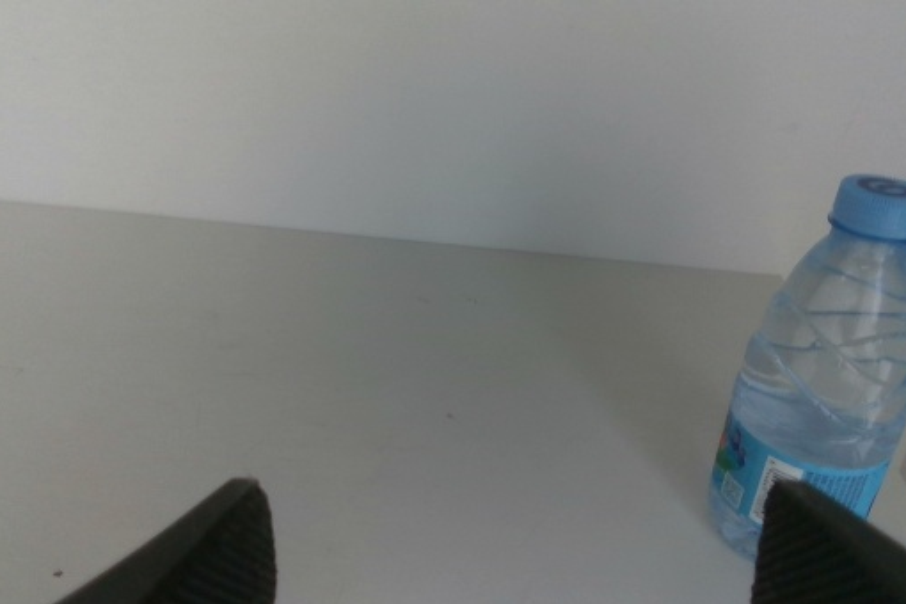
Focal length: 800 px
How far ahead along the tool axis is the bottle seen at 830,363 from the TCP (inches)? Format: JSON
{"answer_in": 6.8}

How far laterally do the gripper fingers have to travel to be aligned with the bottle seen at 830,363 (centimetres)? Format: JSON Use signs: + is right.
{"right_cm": 12.2}

